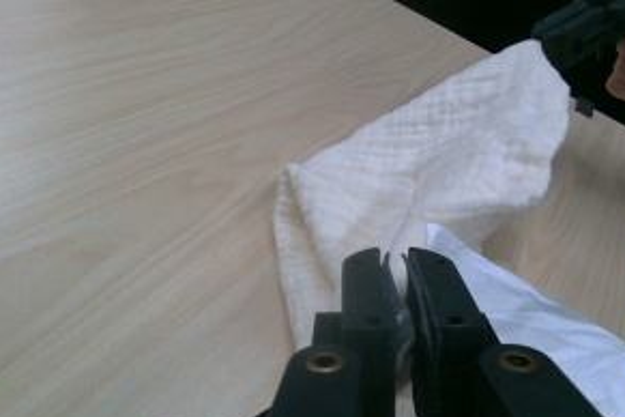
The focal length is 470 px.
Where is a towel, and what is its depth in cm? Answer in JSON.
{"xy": [361, 205], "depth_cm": 21.5}
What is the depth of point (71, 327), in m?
0.18
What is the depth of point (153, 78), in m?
0.31
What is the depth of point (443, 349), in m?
0.07
